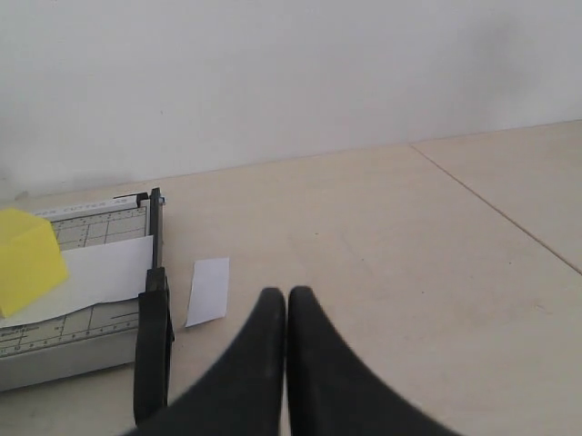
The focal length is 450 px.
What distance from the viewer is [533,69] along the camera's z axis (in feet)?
2.38

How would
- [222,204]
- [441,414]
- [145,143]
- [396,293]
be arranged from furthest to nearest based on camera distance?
[145,143] → [222,204] → [396,293] → [441,414]

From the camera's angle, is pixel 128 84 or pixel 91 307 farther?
pixel 128 84

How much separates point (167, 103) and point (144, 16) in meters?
0.11

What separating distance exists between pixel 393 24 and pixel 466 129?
23.0cm

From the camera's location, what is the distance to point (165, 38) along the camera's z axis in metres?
0.59

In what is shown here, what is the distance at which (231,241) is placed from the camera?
0.52 metres

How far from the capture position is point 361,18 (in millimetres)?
627

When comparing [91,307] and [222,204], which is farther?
[222,204]

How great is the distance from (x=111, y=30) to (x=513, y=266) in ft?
1.77

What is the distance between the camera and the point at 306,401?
0.233 ft

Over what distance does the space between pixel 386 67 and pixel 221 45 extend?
9.70 inches

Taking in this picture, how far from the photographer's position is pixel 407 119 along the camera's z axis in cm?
72.3

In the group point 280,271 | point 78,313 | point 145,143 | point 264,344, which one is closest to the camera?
point 264,344

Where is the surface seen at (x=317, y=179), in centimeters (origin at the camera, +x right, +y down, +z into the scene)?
(4.5, -2.0, 64.5)

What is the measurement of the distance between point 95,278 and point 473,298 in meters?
0.35

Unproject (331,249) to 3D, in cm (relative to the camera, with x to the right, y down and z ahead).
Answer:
(4.9, 6.2, 49.2)

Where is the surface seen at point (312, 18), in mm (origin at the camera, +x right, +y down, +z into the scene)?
(35, -237, 613)

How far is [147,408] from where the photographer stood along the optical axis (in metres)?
0.27

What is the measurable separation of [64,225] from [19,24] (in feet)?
0.84

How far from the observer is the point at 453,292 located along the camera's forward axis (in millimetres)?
426

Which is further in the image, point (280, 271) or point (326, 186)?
point (326, 186)

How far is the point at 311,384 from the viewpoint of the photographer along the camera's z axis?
0.07m
